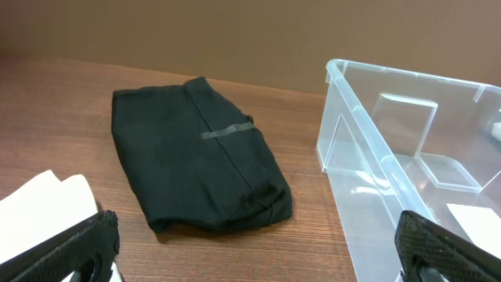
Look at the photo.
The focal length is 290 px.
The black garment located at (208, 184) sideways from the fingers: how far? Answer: For the black garment: 5.2 centimetres left.
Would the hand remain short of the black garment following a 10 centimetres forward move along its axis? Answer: Yes
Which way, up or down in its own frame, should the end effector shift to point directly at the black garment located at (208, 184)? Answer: Shift down.
